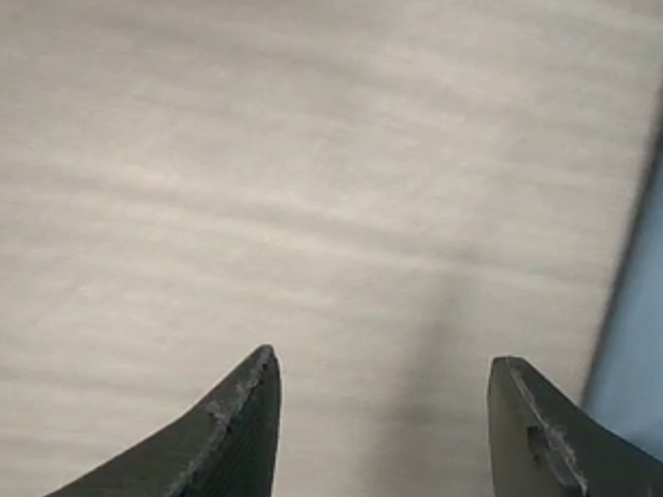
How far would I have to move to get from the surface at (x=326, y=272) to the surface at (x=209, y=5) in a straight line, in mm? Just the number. 86
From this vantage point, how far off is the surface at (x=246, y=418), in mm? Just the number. 111
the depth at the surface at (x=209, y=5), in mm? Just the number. 219
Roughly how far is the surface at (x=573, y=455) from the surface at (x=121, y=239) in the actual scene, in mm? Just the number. 178
